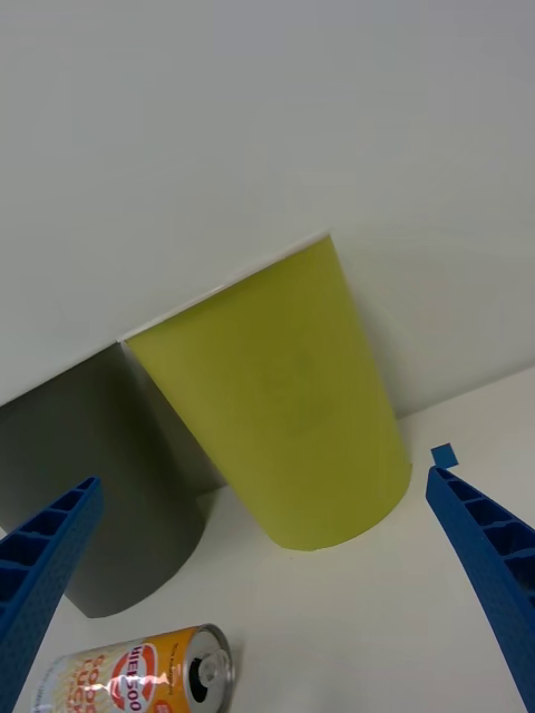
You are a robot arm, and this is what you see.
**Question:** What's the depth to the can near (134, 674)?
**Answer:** 0.265 m.

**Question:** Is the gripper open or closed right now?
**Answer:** Open

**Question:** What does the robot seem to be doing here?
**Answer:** It seems to be sorting items into bins with its gripper.

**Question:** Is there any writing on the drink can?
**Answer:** Yes, there is.

